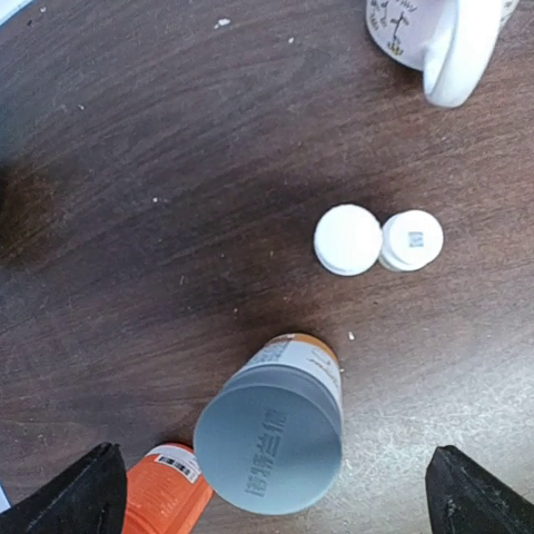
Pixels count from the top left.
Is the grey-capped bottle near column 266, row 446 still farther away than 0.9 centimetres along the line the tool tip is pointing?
Yes.
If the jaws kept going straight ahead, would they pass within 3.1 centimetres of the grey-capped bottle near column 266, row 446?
Yes.
